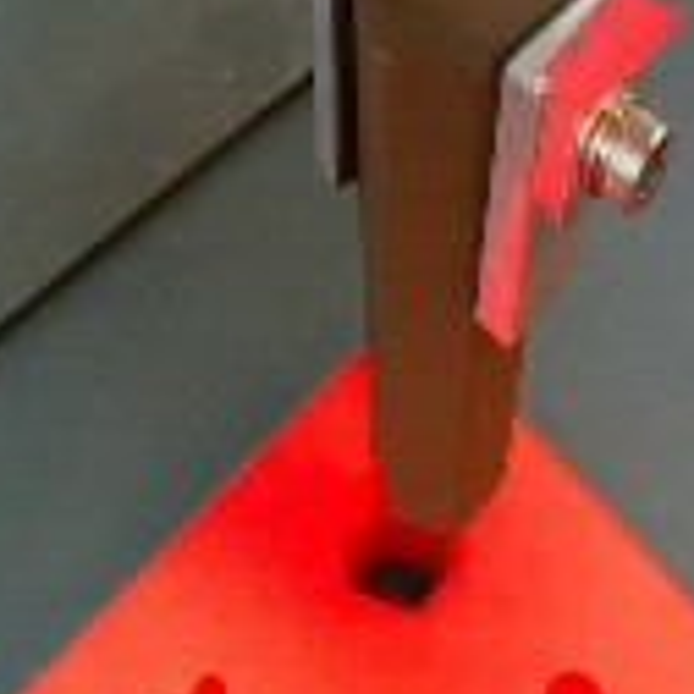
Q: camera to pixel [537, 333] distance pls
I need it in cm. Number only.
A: 32.1
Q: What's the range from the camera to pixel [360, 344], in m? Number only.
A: 0.321
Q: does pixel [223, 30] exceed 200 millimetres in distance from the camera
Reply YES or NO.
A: YES
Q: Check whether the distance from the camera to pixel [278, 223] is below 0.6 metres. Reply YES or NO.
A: YES
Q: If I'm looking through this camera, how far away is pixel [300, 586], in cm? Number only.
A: 22.7
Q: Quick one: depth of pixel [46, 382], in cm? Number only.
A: 32.1
